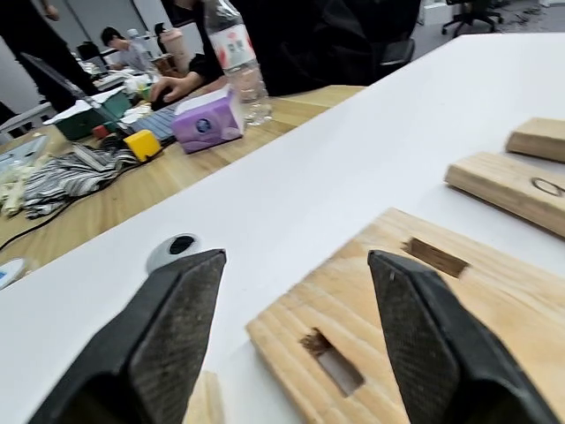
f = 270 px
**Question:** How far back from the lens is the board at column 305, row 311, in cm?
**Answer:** 15.8 centimeters.

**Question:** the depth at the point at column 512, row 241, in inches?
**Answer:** 7.2 inches.

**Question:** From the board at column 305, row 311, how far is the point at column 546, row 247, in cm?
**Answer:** 16.4 centimeters.

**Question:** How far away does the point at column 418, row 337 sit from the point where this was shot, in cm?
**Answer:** 6.4 centimeters.

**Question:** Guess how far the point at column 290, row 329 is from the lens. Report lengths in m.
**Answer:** 0.153 meters.

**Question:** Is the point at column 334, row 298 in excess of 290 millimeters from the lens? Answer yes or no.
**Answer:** No.

